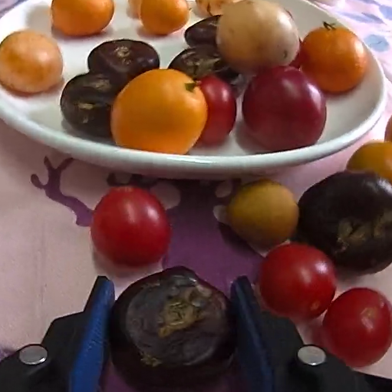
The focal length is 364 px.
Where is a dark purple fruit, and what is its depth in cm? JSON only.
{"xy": [173, 328], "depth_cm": 10.5}
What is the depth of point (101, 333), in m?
0.101
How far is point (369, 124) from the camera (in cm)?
15.1
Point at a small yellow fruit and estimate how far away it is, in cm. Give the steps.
Pixel: (261, 211)
Edges: (243, 240), (285, 186)
Size in pixels = √((285 − 243)² + (240 − 186)²) = 68 px
Actual size ≈ 2.7 cm
Depth = focal length × actual size ÷ size in pixels = 364 × 2.7 ÷ 68 = 14.5 cm
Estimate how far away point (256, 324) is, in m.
0.095
